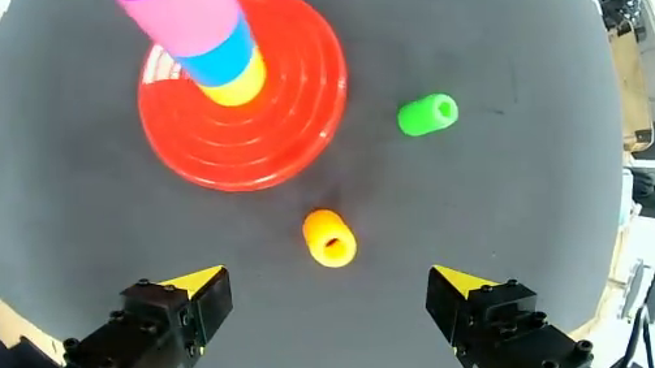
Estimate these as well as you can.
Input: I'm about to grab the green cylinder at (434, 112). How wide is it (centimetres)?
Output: 2.6 centimeters
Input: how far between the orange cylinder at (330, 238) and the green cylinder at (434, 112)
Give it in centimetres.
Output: 10.9 centimeters
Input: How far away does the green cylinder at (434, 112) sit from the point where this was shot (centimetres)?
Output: 17.8 centimeters
